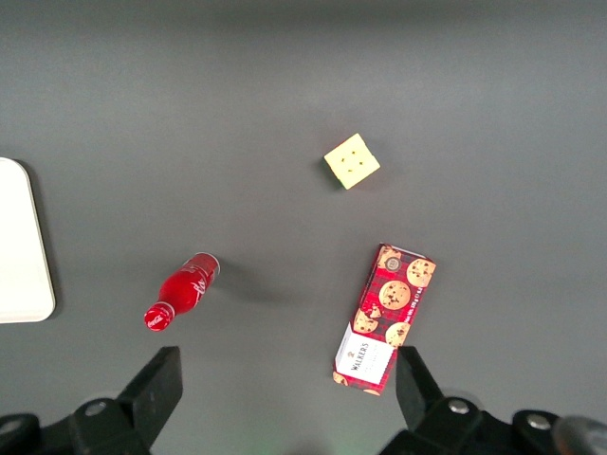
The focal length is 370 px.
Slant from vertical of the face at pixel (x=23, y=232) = 89 deg
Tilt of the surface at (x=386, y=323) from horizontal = 1 deg
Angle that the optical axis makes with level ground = 78 deg
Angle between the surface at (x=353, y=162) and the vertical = 88 deg
